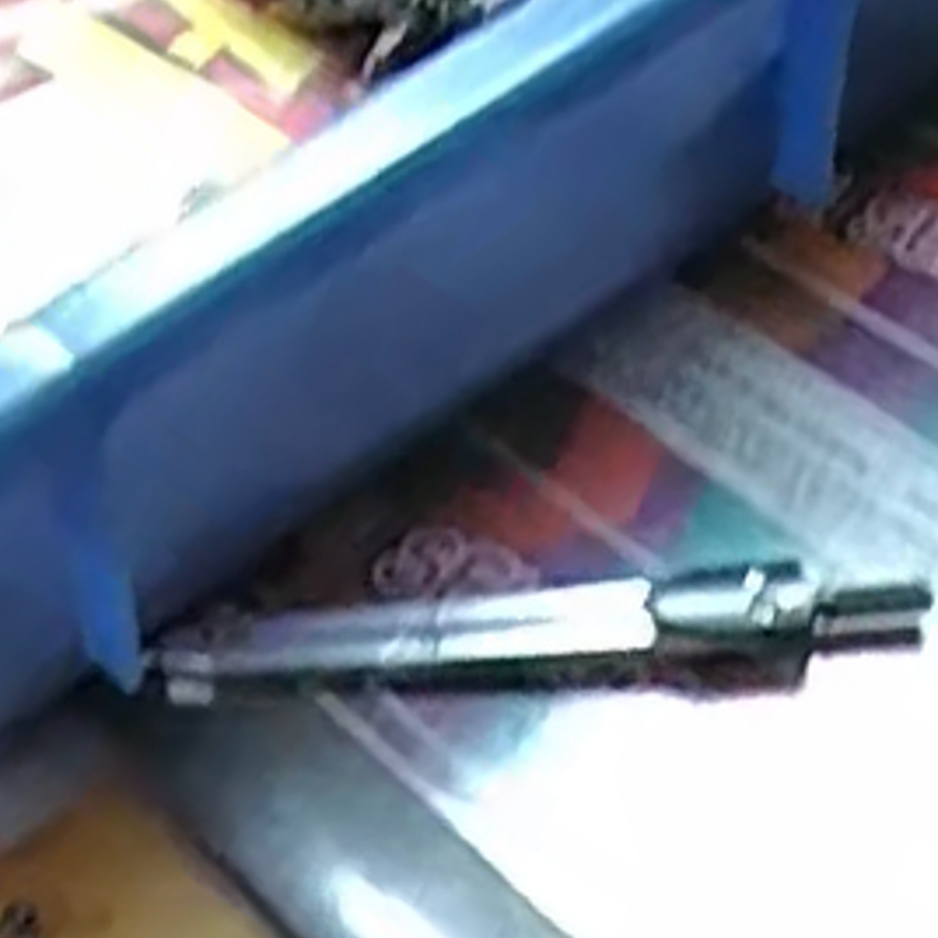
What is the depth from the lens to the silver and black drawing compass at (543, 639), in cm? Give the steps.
Edge pixels: (159, 644), (928, 615)
True size parallel to the image plane ≈ 11.4 cm
Size in pixels = √((928 − 159)² + (644 − 615)²) = 770 px
Focal length ≈ 2100 px
Distance from the camera = focal length × true size ÷ size in pixels = 2100 × 11.4 ÷ 770 = 31.1 cm
